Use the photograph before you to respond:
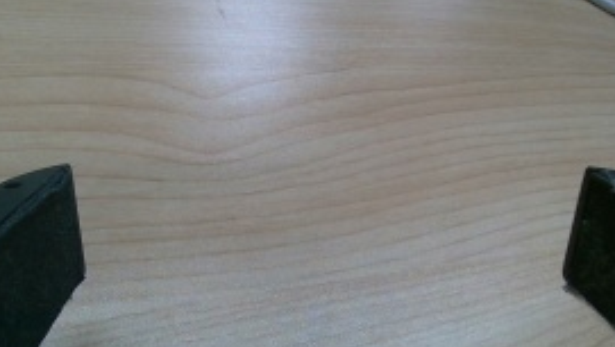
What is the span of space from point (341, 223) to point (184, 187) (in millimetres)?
50

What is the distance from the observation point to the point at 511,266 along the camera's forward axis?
16.2cm

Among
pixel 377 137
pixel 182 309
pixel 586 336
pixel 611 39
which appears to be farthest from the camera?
pixel 611 39

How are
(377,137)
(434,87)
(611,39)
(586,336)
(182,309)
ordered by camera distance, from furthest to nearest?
(611,39), (434,87), (377,137), (586,336), (182,309)

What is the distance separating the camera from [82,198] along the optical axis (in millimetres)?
140

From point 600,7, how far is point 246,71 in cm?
22.3

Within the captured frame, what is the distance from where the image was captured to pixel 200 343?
0.123m

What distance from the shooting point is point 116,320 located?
0.122 m

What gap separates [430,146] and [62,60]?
0.453 feet

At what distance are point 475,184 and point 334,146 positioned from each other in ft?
0.172

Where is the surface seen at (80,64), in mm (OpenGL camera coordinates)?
(-82, 39, -172)

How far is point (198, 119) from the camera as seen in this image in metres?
0.169

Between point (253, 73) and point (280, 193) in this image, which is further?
point (253, 73)

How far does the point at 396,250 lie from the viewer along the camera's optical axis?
0.155m

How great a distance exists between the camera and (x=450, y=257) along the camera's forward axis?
15.8cm

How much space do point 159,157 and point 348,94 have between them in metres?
0.079

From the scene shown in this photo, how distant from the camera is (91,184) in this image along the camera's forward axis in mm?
144

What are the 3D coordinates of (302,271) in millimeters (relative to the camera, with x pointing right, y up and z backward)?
(-2, -28, -143)

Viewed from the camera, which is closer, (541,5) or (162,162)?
(162,162)

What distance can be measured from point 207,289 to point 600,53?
235mm

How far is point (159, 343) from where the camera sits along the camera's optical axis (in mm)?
121

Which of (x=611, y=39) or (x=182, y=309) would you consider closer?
(x=182, y=309)

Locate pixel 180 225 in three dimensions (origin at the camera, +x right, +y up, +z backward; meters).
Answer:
(-0.037, -0.015, -0.142)
